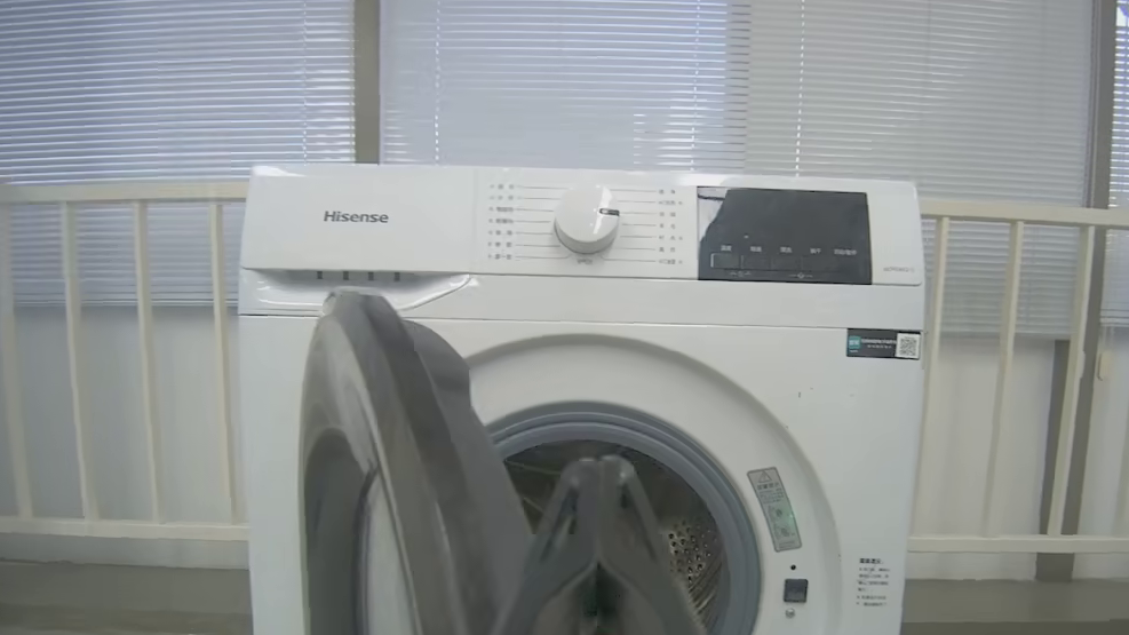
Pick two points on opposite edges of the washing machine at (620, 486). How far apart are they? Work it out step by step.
Physical size ≈ 56.1 cm
Edge pixels: (246, 486), (913, 486)
Size in pixels = 913 − 246 = 667 px
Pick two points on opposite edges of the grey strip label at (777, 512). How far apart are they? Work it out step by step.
Physical size ≈ 7.8 cm
Edge pixels: (762, 469), (791, 549)
Size in pixels = √((791 − 762)² + (549 − 469)²) = 85 px
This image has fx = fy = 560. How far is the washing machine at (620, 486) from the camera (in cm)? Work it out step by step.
Distance from the camera = focal length × physical size ÷ size in pixels = 560 × 56.1 ÷ 667 = 47.1 cm
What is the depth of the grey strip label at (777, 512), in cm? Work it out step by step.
Distance from the camera = focal length × physical size ÷ size in pixels = 560 × 7.8 ÷ 85 = 51.4 cm
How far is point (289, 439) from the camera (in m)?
0.45
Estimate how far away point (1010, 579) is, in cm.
134.8
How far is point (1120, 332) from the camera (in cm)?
116.9
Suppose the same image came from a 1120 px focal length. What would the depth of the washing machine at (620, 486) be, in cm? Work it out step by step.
Distance from the camera = focal length × physical size ÷ size in pixels = 1120 × 56.1 ÷ 667 = 94.2 cm
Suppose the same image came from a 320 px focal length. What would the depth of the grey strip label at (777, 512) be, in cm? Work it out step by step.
Distance from the camera = focal length × physical size ÷ size in pixels = 320 × 7.8 ÷ 85 = 29.4 cm
